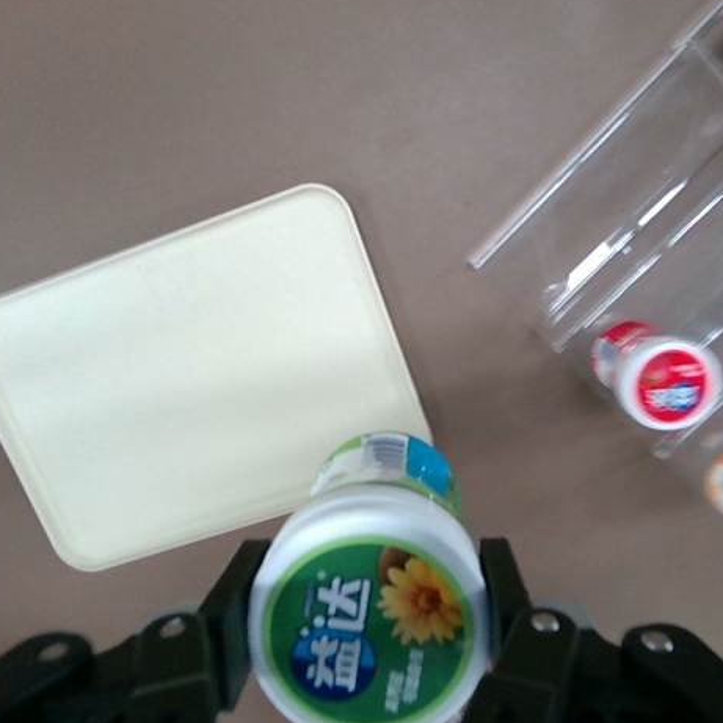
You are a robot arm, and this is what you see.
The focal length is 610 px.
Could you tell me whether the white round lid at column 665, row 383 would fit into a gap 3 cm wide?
No.

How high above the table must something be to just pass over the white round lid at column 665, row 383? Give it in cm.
17.3

